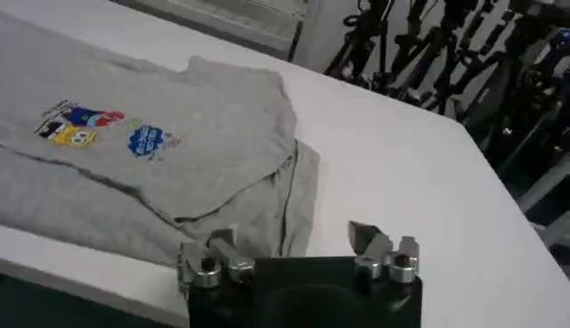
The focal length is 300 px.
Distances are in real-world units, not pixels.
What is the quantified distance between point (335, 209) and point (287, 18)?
1.14 meters

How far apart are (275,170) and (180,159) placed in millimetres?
115

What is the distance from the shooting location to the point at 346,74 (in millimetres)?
1126

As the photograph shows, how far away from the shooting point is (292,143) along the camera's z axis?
42.6 cm

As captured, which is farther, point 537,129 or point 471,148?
point 537,129

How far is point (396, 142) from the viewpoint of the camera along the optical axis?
53.1 cm

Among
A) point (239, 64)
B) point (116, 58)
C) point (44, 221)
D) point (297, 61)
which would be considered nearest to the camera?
point (44, 221)

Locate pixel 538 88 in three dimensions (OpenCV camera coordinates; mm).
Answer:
(892, -289, 1042)

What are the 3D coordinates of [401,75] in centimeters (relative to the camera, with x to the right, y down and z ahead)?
(45.0, -37.6, 117.3)

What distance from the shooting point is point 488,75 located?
1.22 meters

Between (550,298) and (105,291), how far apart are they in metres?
0.47

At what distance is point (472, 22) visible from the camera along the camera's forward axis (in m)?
1.11

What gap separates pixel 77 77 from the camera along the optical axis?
41.2 cm

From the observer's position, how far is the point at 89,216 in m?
0.26

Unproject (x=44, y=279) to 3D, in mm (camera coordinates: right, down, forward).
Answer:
(-195, 88, 234)

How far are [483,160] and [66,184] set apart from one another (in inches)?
26.31

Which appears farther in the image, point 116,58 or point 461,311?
point 116,58

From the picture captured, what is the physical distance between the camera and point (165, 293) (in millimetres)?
244

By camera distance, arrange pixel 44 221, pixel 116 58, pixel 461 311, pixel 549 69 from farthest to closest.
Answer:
pixel 549 69 > pixel 116 58 > pixel 461 311 > pixel 44 221

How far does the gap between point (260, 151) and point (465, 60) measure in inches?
48.04

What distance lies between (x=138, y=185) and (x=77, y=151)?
0.08m

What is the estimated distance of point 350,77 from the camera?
1120 mm

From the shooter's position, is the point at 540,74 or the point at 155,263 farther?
the point at 540,74
